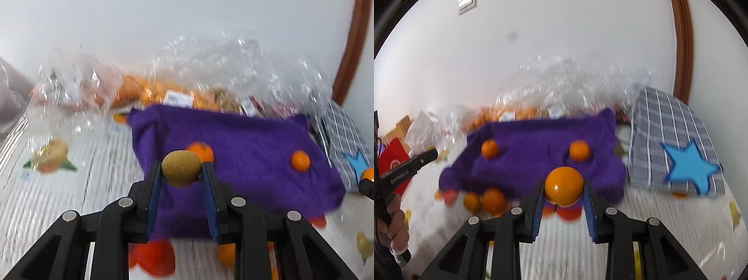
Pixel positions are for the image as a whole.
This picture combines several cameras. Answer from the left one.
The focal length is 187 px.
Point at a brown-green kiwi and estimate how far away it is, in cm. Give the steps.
Position in the image: (181, 168)
Endpoints: (175, 187), (186, 150)
Size in pixels = √((186 − 175)² + (187 − 150)²) = 39 px
Real size ≈ 2.5 cm
Distance = focal length × real size / size in pixels = 187 × 2.5 / 39 = 12.0 cm
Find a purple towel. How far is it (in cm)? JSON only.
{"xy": [244, 145], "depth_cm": 32.9}
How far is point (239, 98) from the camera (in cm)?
39.9
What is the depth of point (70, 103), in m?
0.27
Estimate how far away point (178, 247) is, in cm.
16.5
